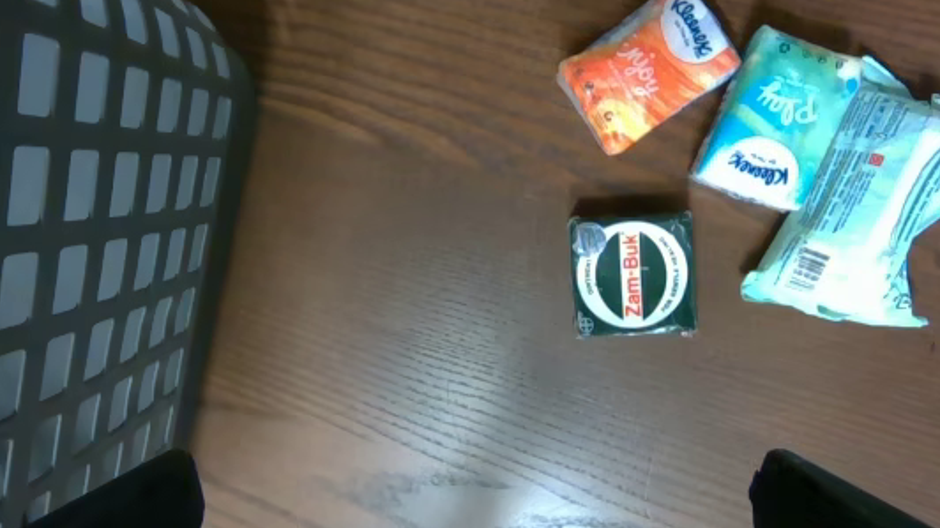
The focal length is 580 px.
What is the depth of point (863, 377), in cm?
30.6
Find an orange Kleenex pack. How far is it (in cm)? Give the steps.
Position in the image: (665, 59)
Endpoints: (580, 111), (717, 18)
Size in the image = sqrt((717 - 580)**2 + (111 - 18)**2) = 166 px
Physical size ~ 7.5 cm
Distance from the camera = focal length * physical size / size in the image = 580 * 7.5 / 166 = 26.2 cm
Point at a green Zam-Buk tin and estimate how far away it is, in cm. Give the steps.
Position in the image: (633, 253)
Endpoints: (573, 278), (693, 273)
Size in the image = sqrt((693 - 573)**2 + (278 - 273)**2) = 120 px
Physical size ~ 6.0 cm
Distance from the camera = focal length * physical size / size in the image = 580 * 6.0 / 120 = 29.0 cm
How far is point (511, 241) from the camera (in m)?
0.328
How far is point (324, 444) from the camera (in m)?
0.367
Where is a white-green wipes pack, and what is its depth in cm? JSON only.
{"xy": [912, 156], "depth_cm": 25.3}
